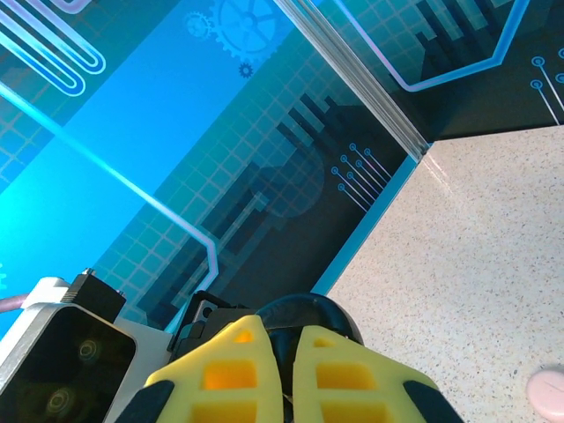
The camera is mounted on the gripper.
Operator: For this image, determine the depth of the surface at (214, 24). Use meters. Round it.
Robot: 0.68 meters.
Operator: From the camera, how far is the surface at (173, 213) in meters? Round it.
Robot: 0.69 meters, roughly.
Operator: Which is nearer to the camera, would you say: the surface at (289, 18) or the surface at (320, 361)?
Robot: The surface at (320, 361), by the look of it.
Operator: Pick the nearer of the surface at (497, 378) and the surface at (360, 297).
Robot: Should be the surface at (497, 378).
Operator: depth of the surface at (499, 178)
Use meters. Round it.
Robot: I'd estimate 0.59 meters.
Operator: what's the real distance the surface at (360, 297) to the surface at (173, 213)
Use meters. Round it.
Robot: The distance is about 0.40 meters.
Operator: Can you estimate how far the surface at (320, 361) is from the surface at (289, 18) in meters? Round it.
Robot: About 0.79 meters, straight-line.
